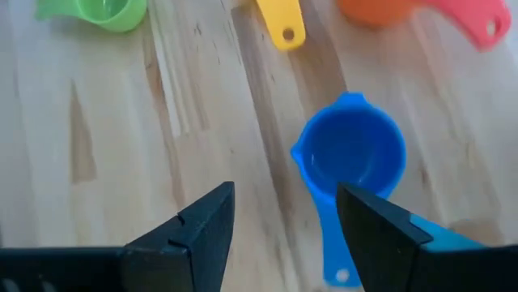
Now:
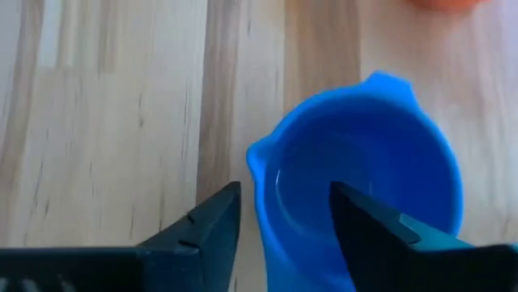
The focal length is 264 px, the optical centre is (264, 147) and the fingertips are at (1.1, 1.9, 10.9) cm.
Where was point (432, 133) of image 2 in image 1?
[386, 121]
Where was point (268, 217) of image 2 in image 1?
[314, 184]
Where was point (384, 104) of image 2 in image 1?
[354, 109]
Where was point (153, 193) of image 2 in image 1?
[249, 187]
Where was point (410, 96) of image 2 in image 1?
[366, 103]
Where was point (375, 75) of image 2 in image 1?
[344, 96]
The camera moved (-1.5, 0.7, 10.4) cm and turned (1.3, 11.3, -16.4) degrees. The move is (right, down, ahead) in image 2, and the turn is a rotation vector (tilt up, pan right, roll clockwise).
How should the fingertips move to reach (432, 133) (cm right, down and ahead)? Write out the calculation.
Match in image 1: (386, 121)
Lens distortion: small
With the camera's turn undone = (386, 121) rotated by (-1.3, -11.3, 16.4) degrees = (329, 154)
Parallax in x = 329 - 432 = -103 px
Pixels from centre = 329 - 264 = 65 px
Depth = (focal length * move right - pixels from centre * move ahead) / parallax = (264 * (-1.5) - 65 * 10.4) / (-103) = (-396 - 676) / (-103) = -1072 / (-103) = 10.4 cm
Right of the camera = (x - centre x) * depth / focal length = (432 - 264) * 10.4 / 264 = 6.6 cm
Down from the camera = (y - centre y) * depth / focal length = (133 - 147) * 10.4 / 264 = -0.6 cm
From the fingertips = (right, down, depth) - fingertips = (6.6, -0.6, 10.4) - (1.1, 1.9, 10.9) = (5.5, -2.5, -0.5) cm
If I closed now, would that point be between the fingertips? no
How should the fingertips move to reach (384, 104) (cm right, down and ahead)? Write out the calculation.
Match in image 1: (354, 109)
Lens distortion: small
With the camera's turn undone = (354, 109) rotated by (-1.3, -11.3, 16.4) degrees = (305, 135)
Parallax in x = 305 - 384 = -79 px
Pixels from centre = 305 - 264 = 41 px
Depth = (focal length * move right - pixels from centre * move ahead) / parallax = (264 * (-1.5) - 41 * 10.4) / (-79) = (-396 - 426.4) / (-79) = -822.4 / (-79) = 10.4 cm
Right of the camera = (x - centre x) * depth / focal length = (384 - 264) * 10.4 / 264 = 4.7 cm
Down from the camera = (y - centre y) * depth / focal length = (104 - 147) * 10.4 / 264 = -1.7 cm
From the fingertips = (right, down, depth) - fingertips = (4.7, -1.7, 10.4) - (1.1, 1.9, 10.9) = (3.6, -3.6, -0.5) cm
If I closed now, would that point be between the fingertips? no
